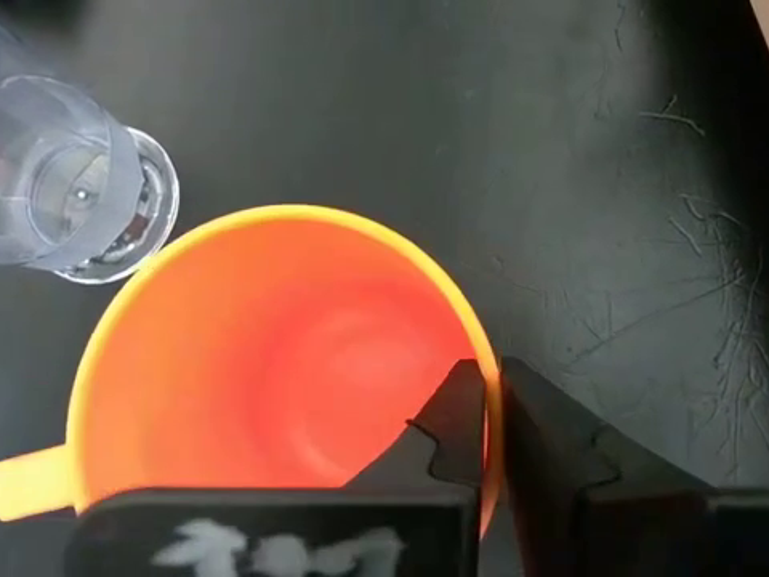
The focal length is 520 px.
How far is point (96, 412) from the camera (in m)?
0.103
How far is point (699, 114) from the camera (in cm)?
19.1
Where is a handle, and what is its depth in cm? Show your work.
Pixel: (28, 480)
Edges: (23, 456), (37, 513)
Size in pixels = sqrt((37 - 23)^2 + (513 - 456)^2) = 59 px
Actual size: about 1.2 cm
Distance from the camera = focal length * actual size / size in pixels = 520 * 1.2 / 59 = 10.6 cm
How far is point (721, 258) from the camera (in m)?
0.180
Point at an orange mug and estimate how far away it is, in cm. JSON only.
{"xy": [287, 329], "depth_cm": 14.1}
